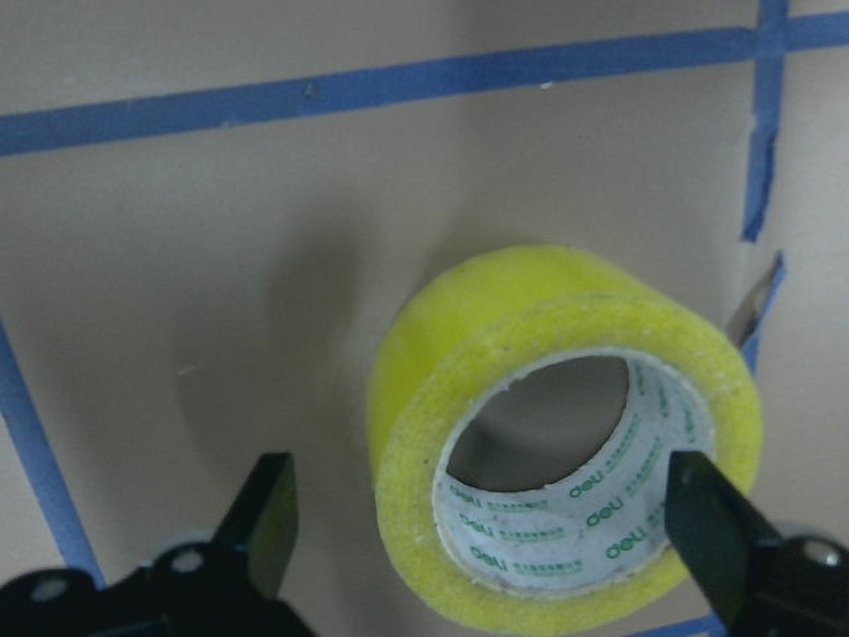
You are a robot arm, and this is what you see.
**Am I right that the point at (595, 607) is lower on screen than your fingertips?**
yes

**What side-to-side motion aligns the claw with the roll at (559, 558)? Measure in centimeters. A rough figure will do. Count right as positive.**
+3

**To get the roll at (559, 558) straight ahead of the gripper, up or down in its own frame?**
down

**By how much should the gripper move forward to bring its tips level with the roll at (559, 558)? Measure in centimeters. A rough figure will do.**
3

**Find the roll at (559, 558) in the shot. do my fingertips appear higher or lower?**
higher

